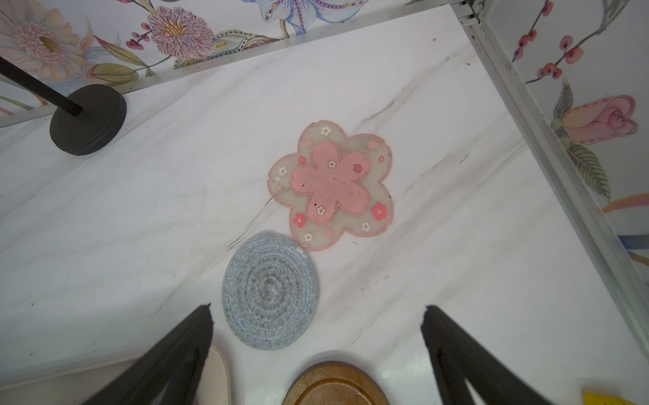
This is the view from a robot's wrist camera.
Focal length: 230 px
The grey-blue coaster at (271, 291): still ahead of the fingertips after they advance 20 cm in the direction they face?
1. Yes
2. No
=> 2
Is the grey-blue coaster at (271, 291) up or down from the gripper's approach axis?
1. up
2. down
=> 2
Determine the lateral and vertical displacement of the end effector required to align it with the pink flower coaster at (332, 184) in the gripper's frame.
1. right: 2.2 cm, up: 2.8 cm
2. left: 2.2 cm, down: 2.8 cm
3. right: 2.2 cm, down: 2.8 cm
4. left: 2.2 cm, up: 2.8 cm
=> 3
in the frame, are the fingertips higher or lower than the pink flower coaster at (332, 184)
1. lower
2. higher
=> 1
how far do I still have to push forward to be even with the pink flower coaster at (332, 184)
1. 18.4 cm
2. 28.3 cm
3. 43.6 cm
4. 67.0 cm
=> 1
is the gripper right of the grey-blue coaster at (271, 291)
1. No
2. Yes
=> 2
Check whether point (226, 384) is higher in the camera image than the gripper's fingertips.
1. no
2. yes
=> 1
